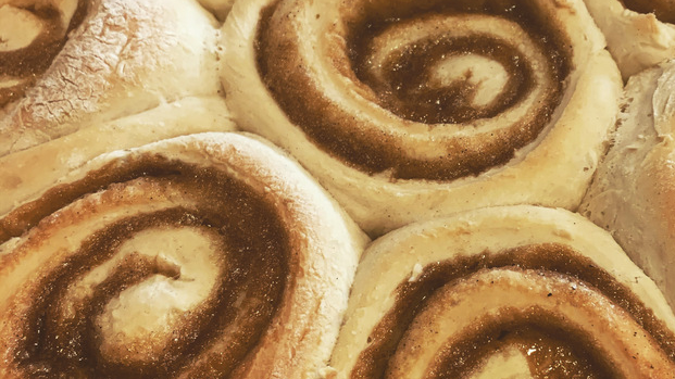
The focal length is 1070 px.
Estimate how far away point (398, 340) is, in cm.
20.3
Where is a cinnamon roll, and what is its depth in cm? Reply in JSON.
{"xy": [422, 63], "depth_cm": 23.4}
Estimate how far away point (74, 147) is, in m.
0.22
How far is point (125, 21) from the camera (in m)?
0.23
